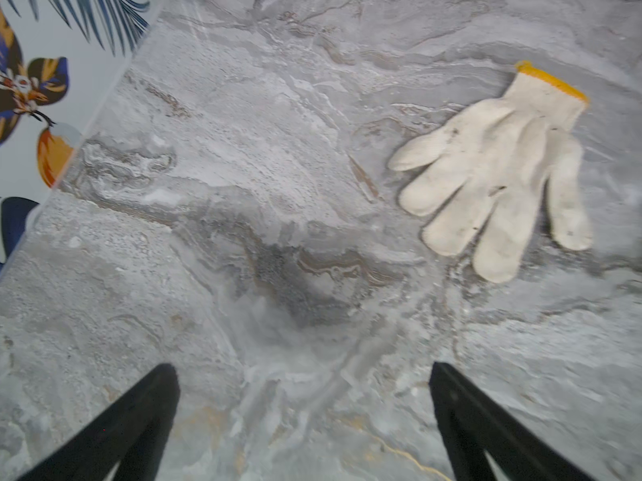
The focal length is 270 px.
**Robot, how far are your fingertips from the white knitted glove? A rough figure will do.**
24 cm.

